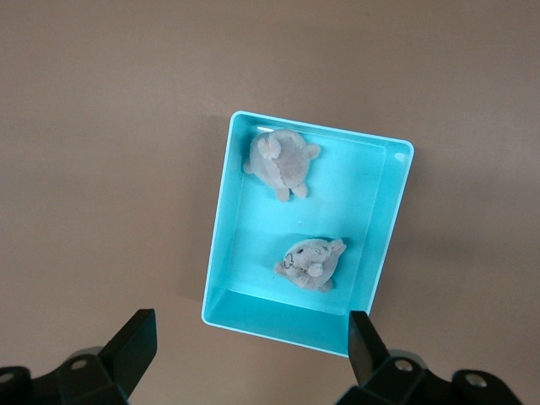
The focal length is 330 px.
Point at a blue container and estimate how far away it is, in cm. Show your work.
Position in the image: (221, 229)
Edges: (215, 220), (387, 251)
Apparent size = sqrt((387 - 215)**2 + (251 - 220)**2) = 175 px
Actual size ~ 24.4 cm
Depth = focal length * actual size / apparent size = 330 * 24.4 / 175 = 46.0 cm
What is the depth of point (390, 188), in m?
0.47
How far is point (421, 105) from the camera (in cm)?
49.6
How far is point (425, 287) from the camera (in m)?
0.55
